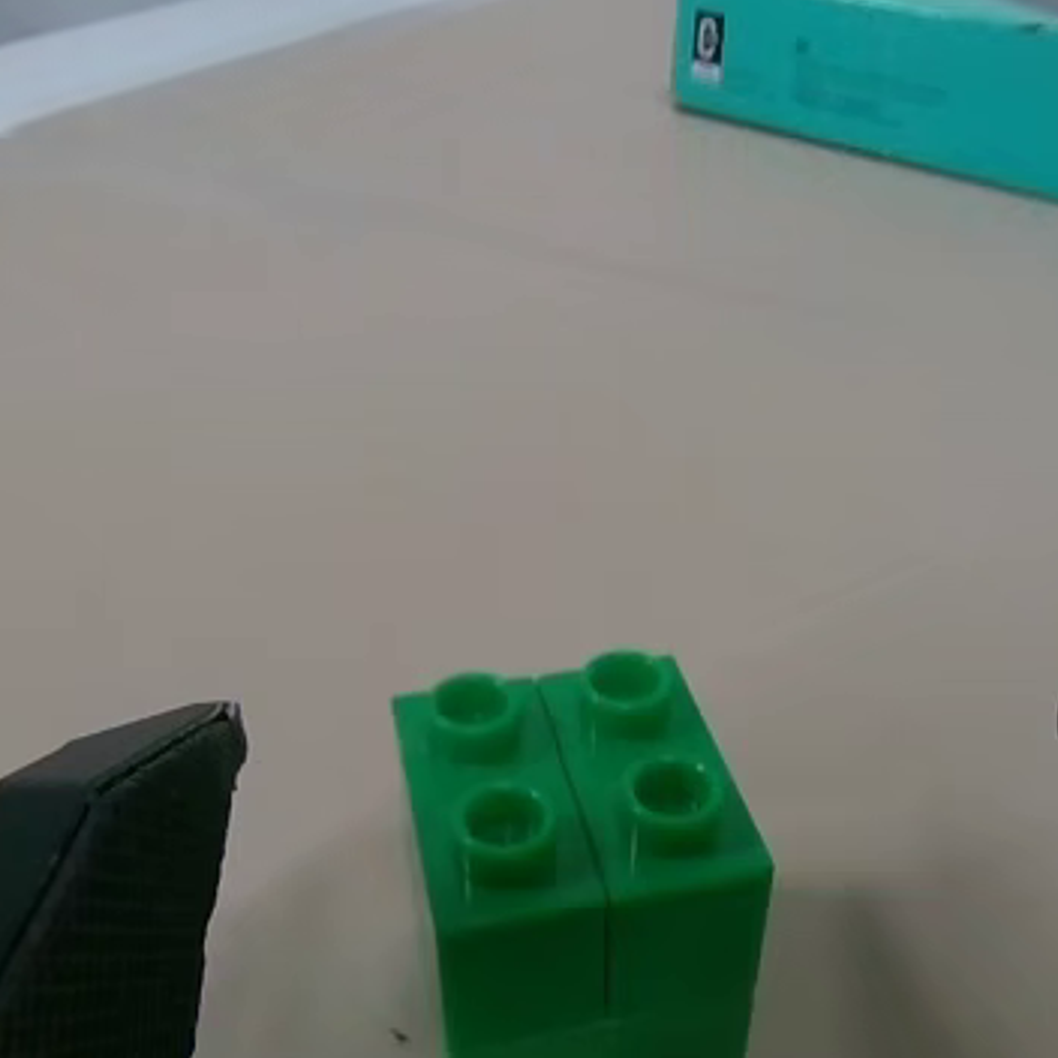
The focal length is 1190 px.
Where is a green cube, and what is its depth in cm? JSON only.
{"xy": [680, 846], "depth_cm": 10.7}
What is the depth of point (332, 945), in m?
0.136
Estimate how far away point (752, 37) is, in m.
0.370
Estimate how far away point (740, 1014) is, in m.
0.116
